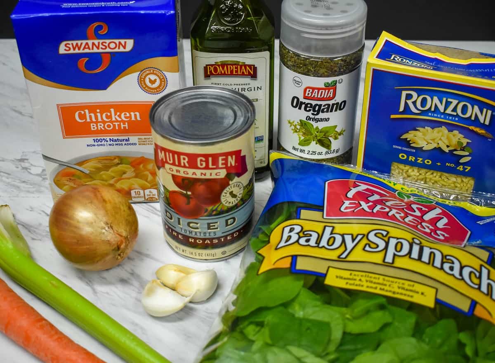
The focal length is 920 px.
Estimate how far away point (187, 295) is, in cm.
65.0
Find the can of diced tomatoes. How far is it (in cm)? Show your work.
Pixel: (204, 170)
Endpoints: (201, 86), (208, 259)
Size in pixels = √((208 - 201)² + (259 - 86)²) = 173 px
Physical size ≈ 12.4 cm
Depth = focal length · physical size / size in pixels = 920 · 12.4 / 173 = 65.9 cm
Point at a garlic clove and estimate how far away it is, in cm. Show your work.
Pixel: (161, 299)
Endpoints: (142, 295), (185, 305)
Size in pixels = √((185 - 142)² + (305 - 295)²) = 44 px
Physical size ≈ 3.1 cm
Depth = focal length · physical size / size in pixels = 920 · 3.1 / 44 = 64.8 cm
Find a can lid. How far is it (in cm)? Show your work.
Pixel: (202, 114)
Endpoints: (149, 117), (254, 111)
Size in pixels = √((254 - 149)² + (117 - 111)²) = 105 px
Physical size ≈ 7.5 cm
Depth = focal length · physical size / size in pixels = 920 · 7.5 / 105 = 65.7 cm
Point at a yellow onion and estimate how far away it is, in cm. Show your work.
Pixel: (93, 227)
Endpoints: (52, 210), (134, 244)
Size in pixels = √((134 - 52)² + (244 - 210)²) = 89 px
Physical size ≈ 6.3 cm
Depth = focal length · physical size / size in pixels = 920 · 6.3 / 89 = 65.1 cm
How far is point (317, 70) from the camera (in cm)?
69.2
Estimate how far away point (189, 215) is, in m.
0.660
